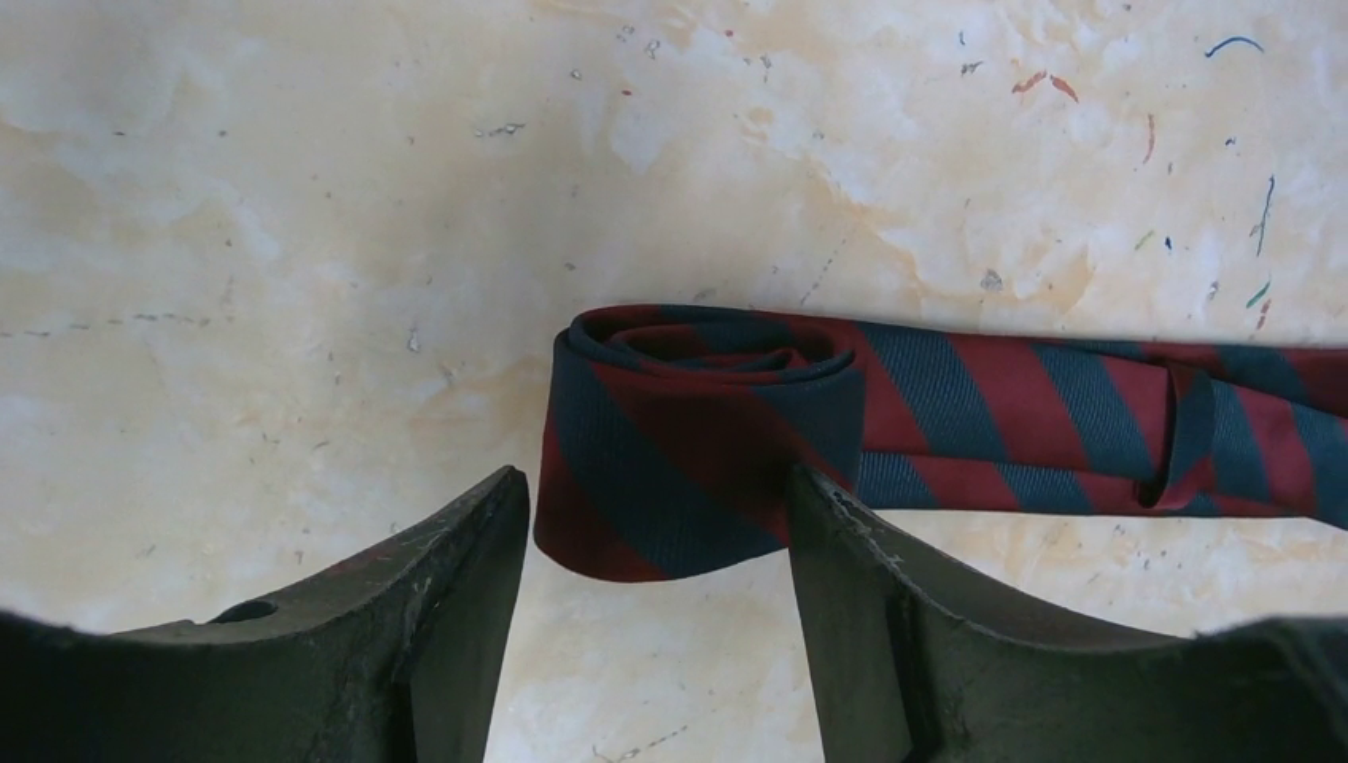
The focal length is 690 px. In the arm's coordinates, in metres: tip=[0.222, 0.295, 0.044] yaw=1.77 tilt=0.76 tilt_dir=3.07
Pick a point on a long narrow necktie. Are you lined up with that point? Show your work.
Long narrow necktie: pixel (709, 396)
Spot straight below the gripper: (656, 480)
Offset right in the picture ≈ 0.007 m
Offset up in the picture ≈ 0.020 m
Picture right, in the arm's axes = (cos(yaw), sin(yaw)) = (cos(1.77), sin(1.77)) = (-0.198, 0.980)
Picture up, in the arm's axes = (-sin(yaw), cos(yaw)) = (-0.980, -0.198)
Move = offset right × picture right + offset up × picture up = 0.007 × (-0.198, 0.980) + 0.020 × (-0.980, -0.198) = (-0.021, 0.003) m
Goal = tip + move = (0.222, 0.295) + (-0.021, 0.003) = (0.201, 0.298) m
Length of the move = √((-0.021)² + 0.003²) = 0.021 m
Lined up (within 0.02 m)? 0.021 ≥ 0.02, so no
